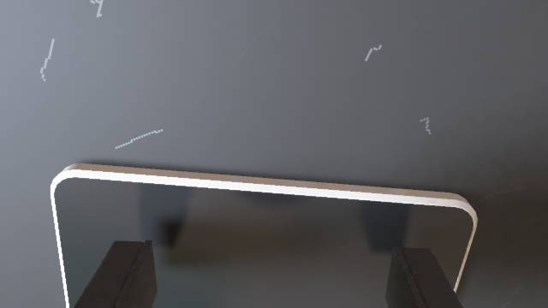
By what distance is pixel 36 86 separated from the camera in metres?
0.139

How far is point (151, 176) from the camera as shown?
0.144 m

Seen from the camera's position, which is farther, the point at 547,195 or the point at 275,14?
the point at 547,195

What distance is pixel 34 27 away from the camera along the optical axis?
0.433 ft

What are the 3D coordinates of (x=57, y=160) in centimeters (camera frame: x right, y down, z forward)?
(-7.5, 0.2, 15.0)

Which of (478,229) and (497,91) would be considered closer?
(497,91)

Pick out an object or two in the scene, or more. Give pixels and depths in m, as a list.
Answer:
- phone (253, 235): 0.151 m

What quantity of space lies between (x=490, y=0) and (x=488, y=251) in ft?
0.298

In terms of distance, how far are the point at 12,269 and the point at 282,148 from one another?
0.117 m

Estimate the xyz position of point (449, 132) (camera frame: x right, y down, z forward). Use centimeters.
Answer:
(5.8, -0.7, 14.3)

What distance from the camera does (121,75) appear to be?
13.7 centimetres

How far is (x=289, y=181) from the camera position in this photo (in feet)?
0.486

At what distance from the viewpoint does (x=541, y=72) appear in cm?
13.5

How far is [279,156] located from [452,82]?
6.0 cm

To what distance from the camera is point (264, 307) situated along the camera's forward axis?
164mm

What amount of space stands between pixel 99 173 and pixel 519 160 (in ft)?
0.464

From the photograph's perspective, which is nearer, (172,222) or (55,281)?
(172,222)

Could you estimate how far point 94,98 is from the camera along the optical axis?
14.1cm
